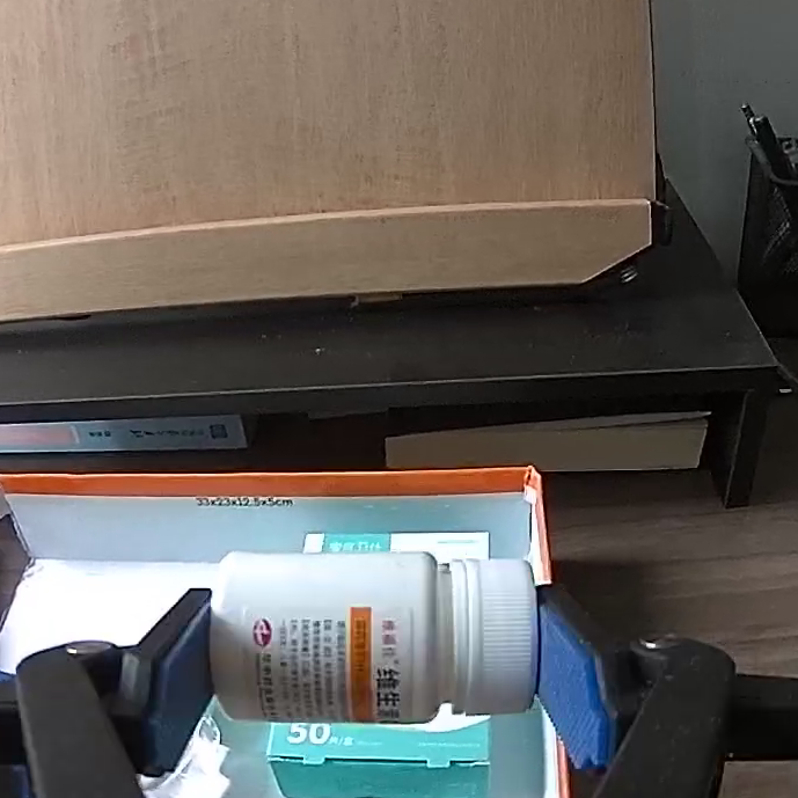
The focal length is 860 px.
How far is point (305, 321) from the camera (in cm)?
37.4
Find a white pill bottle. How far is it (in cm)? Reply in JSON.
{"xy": [393, 636], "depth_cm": 12.4}
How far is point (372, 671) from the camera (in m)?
0.12
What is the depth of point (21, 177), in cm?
37.5
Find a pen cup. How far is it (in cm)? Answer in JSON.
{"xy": [784, 285], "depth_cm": 45.5}
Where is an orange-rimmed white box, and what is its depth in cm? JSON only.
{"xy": [116, 547], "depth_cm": 36.0}
